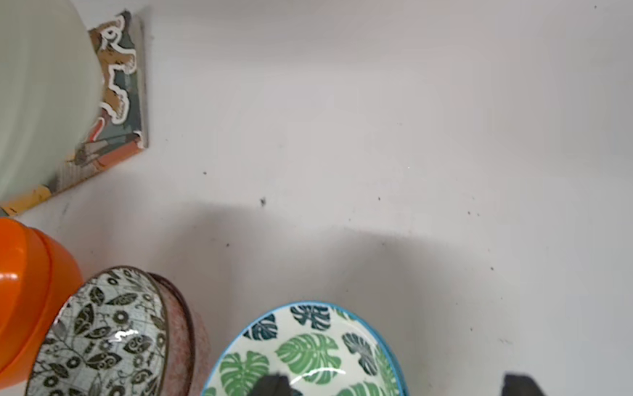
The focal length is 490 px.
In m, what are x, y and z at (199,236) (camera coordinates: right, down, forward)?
(-0.092, 0.026, 0.427)

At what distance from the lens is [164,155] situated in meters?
0.476

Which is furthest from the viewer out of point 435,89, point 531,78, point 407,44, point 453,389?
point 407,44

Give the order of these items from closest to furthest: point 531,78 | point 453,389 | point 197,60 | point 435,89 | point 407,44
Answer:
point 453,389 → point 531,78 → point 435,89 → point 407,44 → point 197,60

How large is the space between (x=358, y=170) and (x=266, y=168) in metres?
0.083

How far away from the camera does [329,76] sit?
42.5 centimetres

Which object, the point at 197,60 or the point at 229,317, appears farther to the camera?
the point at 197,60

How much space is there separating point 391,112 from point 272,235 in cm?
13.0

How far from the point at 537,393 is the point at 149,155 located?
0.447 m

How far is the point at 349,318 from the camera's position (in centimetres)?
27.7

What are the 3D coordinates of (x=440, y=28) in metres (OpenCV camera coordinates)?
(0.107, -0.135, 0.394)

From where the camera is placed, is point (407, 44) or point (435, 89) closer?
point (435, 89)

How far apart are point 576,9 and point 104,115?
1.478 feet

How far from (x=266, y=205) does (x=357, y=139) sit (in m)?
0.088

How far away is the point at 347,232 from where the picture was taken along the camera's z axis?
0.369 m

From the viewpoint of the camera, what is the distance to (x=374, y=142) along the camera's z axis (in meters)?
0.385

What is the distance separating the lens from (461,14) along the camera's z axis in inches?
15.33

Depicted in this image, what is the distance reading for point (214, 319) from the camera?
0.394 meters

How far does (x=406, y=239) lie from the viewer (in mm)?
348

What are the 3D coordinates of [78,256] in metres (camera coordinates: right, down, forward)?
(-0.204, 0.043, 0.476)

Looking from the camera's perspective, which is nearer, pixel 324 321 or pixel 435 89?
pixel 324 321

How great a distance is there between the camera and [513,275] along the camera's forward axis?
309mm

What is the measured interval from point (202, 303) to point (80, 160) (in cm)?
20.8
